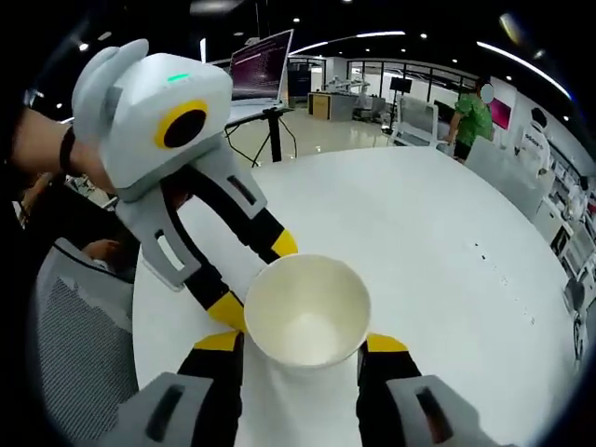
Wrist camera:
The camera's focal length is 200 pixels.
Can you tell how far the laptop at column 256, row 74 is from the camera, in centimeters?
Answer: about 41.4 centimeters
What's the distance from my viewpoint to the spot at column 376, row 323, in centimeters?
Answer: about 20.3 centimeters
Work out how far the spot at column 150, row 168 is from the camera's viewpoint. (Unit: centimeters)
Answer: about 7.1 centimeters
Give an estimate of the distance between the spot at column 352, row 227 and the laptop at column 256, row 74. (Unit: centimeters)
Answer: about 50.9 centimeters
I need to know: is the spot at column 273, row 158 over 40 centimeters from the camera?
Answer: yes
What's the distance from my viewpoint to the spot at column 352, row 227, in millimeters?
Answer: about 322 millimeters
